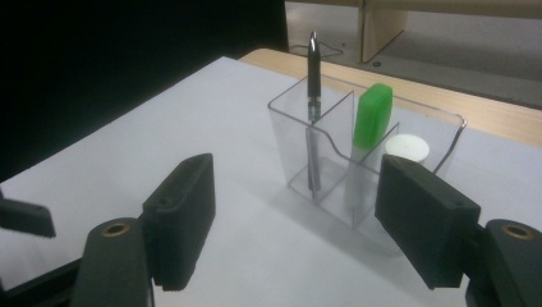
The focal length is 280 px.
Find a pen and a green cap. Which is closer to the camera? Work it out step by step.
Pen: pixel (313, 55), depth: about 23.4 cm
Green cap: pixel (375, 99), depth: about 17.3 cm
Compare the depths: 17.3 < 23.4
Closer: green cap
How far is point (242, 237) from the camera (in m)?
0.26
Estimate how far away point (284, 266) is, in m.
0.23
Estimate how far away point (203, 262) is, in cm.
24.7
